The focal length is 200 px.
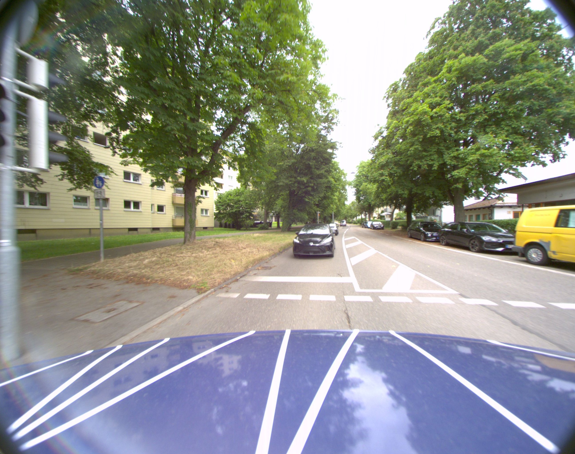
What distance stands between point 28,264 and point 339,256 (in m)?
12.2

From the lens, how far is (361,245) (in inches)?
529

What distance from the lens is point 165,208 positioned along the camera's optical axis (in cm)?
2307

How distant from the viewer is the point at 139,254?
9083 mm

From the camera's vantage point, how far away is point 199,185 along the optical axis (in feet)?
34.3

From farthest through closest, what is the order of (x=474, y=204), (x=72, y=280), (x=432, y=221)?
1. (x=432, y=221)
2. (x=474, y=204)
3. (x=72, y=280)

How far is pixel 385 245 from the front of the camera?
43.9ft

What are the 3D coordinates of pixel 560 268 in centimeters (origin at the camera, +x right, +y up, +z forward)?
(900, -131, 669)

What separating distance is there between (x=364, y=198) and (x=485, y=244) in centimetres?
4277

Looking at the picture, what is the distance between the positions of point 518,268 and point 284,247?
9448 millimetres

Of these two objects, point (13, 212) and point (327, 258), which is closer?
point (327, 258)

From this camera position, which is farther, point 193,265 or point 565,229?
point 565,229

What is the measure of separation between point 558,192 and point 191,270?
73.6 ft

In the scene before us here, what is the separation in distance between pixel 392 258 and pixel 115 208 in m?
21.7

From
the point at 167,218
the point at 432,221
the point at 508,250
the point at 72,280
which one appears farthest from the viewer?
the point at 432,221

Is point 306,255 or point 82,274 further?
point 306,255

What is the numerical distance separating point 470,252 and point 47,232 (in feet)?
86.0

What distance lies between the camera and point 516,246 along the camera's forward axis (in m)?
7.34

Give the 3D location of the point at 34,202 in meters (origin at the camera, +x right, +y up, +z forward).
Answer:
(-17.48, 1.83, 13.87)

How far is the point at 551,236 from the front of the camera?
20.6 feet

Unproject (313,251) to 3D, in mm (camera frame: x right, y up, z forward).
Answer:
(1098, -996, 8857)

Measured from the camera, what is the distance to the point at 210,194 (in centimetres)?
2879

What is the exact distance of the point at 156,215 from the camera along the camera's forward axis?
72.7 feet
